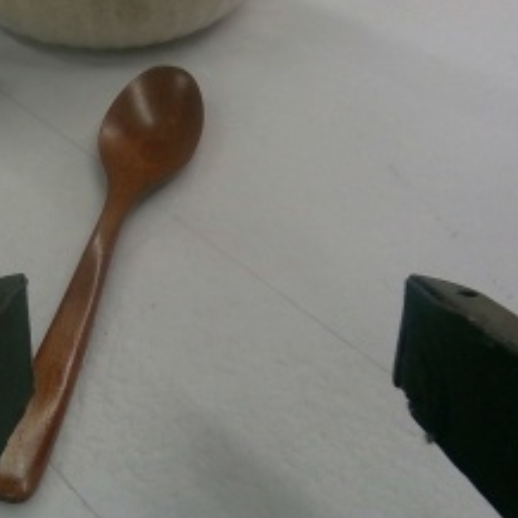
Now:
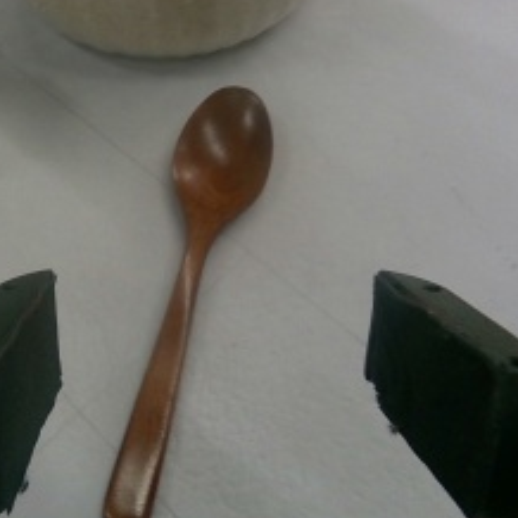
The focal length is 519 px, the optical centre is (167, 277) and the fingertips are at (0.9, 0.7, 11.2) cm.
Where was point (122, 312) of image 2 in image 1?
[33, 273]
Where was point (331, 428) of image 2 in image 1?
[258, 391]
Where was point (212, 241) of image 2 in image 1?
[135, 205]
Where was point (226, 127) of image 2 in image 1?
[157, 101]
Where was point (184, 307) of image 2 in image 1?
[95, 264]
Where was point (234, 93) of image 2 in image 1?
[166, 71]
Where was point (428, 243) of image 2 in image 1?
[366, 212]
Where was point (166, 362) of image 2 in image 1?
[72, 316]
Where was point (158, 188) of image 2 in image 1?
[84, 160]
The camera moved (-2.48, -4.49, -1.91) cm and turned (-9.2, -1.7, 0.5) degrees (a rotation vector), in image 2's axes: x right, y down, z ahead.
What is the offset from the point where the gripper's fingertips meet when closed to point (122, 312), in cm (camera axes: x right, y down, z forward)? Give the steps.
Match in image 1: (33, 273)
Lens distortion: small
Corrected for the turn = (33, 273) rotated by (9.2, 1.7, -0.5) degrees = (47, 190)
Parallax in y = 190 - 312 = -122 px
Pixels from centre = 190 - 277 = -87 px
Depth = (focal length · move down - pixels from centre · move ahead) / parallax = (519 · (-4.49) - (-87) · (-1.91)) / (-122) = (-2330.31 - 166.17) / (-122) = -2496.48 / (-122) = 20.5 cm
Right of the camera = (x - centre x) · depth / focal length = (122 - 167) · 20.5 / 519 = -1.8 cm
Down from the camera = (y - centre y) · depth / focal length = (312 - 277) · 20.5 / 519 = 1.4 cm
Offset = (right, down, depth) - fingertips = (-1.8, 1.4, 20.5) - (0.9, 0.7, 11.2) = (-2.7, 0.7, 9.3) cm
Between the fingers? no
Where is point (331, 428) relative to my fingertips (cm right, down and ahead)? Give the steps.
Match in image 1: (258, 391)
Lens distortion: small
Corrected for the turn = (258, 391) rotated by (9.2, 1.7, -0.5) degrees = (272, 305)
Parallax in y = 305 - 428 = -123 px
Pixels from centre = 305 - 277 = 28 px
Depth = (focal length · move down - pixels from centre · move ahead) / parallax = (519 · (-4.49) - 28 · (-1.91)) / (-123) = (-2330.31 - (-53.48)) / (-123) = -2276.83 / (-123) = 18.5 cm
Right of the camera = (x - centre x) · depth / focal length = (331 - 167) · 18.5 / 519 = 5.8 cm
Down from the camera = (y - centre y) · depth / focal length = (428 - 277) · 18.5 / 519 = 5.4 cm
Offset = (right, down, depth) - fingertips = (5.8, 5.4, 18.5) - (0.9, 0.7, 11.2) = (4.9, 4.7, 7.3) cm
Between the fingers? no
